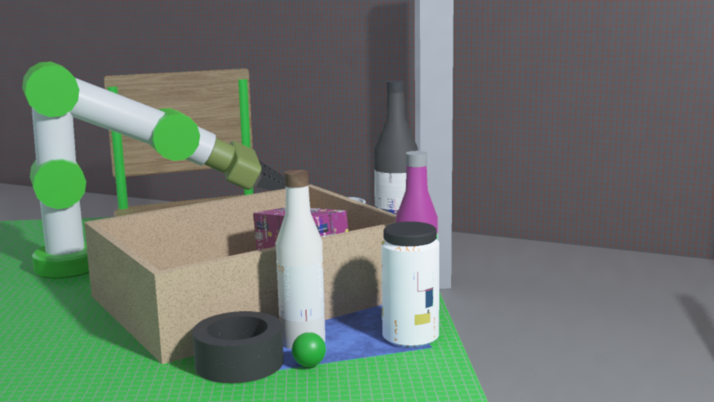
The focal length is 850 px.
i need the depth for the spot at 178,250
Use centimeters. Answer in a sentence. Answer: The spot at 178,250 lies at roughly 137 centimetres from the camera.
What distance separates the bottle seen at 300,264 from the camera, in centimeters? Answer in a sentence. Answer: The camera is separated from the bottle seen at 300,264 by 108 centimetres.
Which of the spot at 180,238 and the ball seen at 308,349 is at the greater distance from the camera? Answer in a sentence. Answer: Of the spot at 180,238 and the ball seen at 308,349, the more remote from the camera is the spot at 180,238.
Quick one: depth of the spot at 457,329, in centimeters? Answer in a sentence. Answer: From the lens, the spot at 457,329 is about 276 centimetres away.
What's the range from the camera to the jar seen at 410,284, in centimeters? Answer in a sentence. Answer: The jar seen at 410,284 appears at a camera distance of 108 centimetres.
